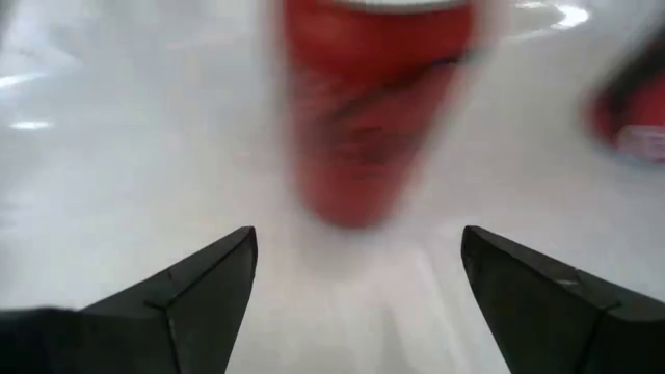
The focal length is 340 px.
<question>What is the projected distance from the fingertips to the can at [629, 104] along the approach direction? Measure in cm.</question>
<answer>The can at [629, 104]: 11 cm.</answer>
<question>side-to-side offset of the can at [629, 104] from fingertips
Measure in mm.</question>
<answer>About 164 mm right, I think.</answer>
